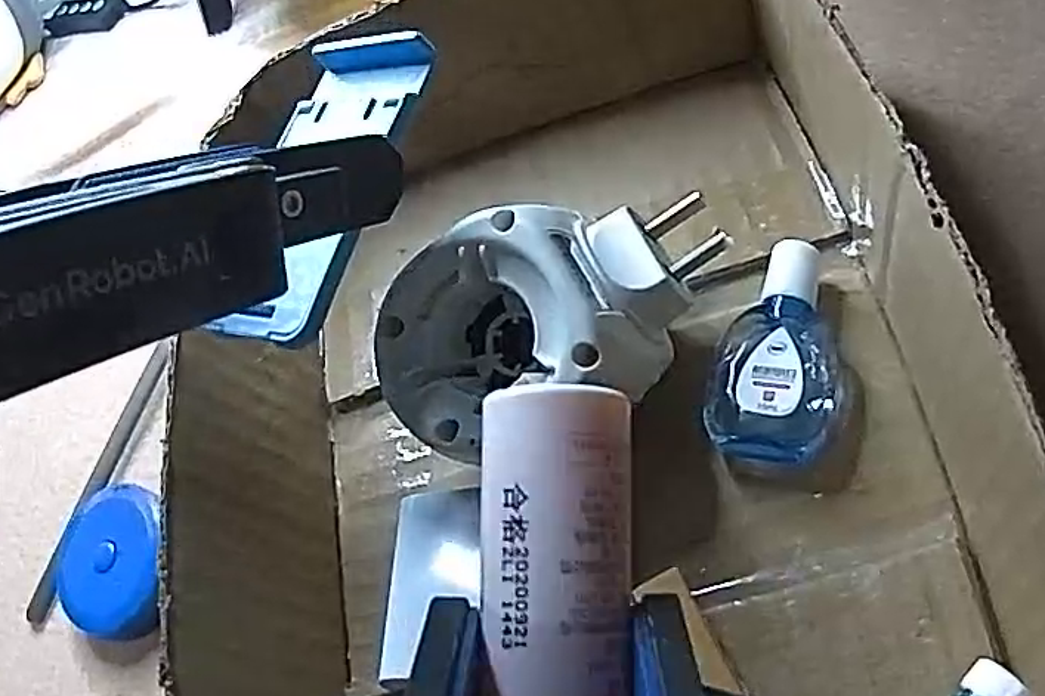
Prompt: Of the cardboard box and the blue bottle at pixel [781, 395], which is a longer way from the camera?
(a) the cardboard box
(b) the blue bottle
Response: a

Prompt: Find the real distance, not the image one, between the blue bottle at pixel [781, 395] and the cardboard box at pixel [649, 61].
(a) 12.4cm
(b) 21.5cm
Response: a

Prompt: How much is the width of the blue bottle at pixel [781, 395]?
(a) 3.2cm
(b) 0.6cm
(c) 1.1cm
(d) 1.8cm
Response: a

